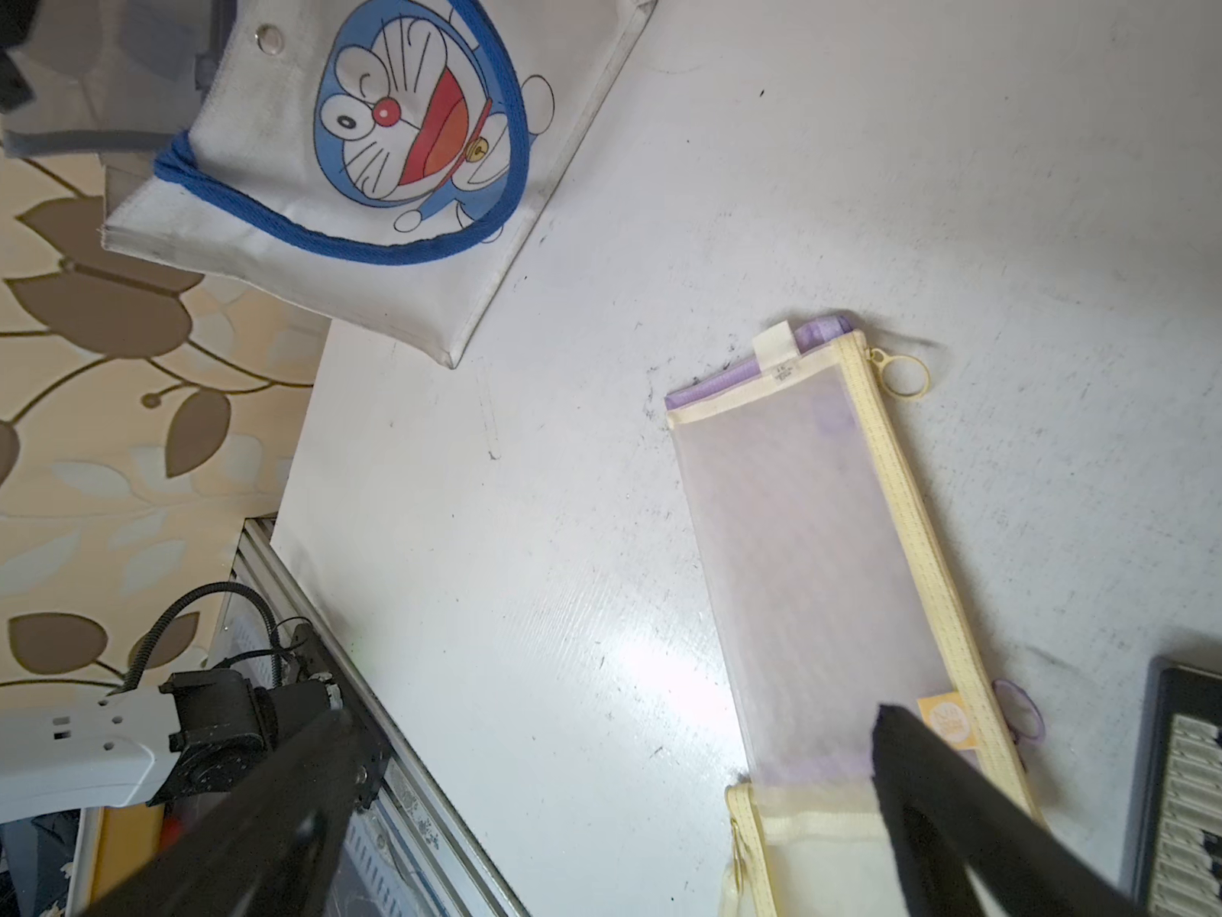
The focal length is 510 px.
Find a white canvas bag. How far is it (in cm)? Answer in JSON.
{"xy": [239, 190], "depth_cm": 27.7}
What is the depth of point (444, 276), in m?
0.425
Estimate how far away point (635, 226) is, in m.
0.369
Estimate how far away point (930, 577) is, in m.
0.244
